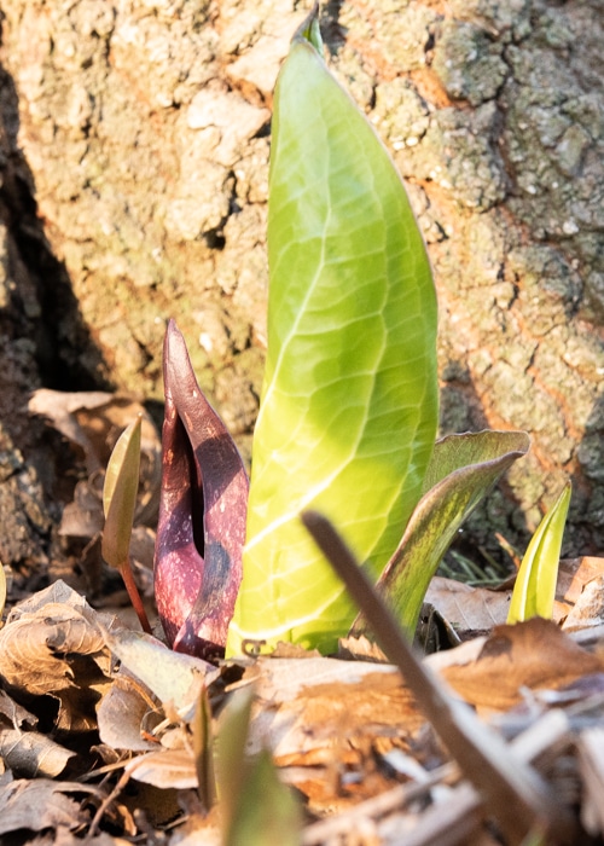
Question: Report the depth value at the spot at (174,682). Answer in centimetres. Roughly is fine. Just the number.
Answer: 37

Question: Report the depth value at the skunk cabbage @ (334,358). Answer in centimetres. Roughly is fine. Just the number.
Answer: 36

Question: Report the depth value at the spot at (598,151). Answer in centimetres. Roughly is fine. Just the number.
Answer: 57

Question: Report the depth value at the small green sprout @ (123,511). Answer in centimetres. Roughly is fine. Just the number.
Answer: 42

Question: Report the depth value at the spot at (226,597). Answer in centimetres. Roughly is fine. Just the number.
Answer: 41

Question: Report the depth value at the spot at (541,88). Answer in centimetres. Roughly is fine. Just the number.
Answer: 57

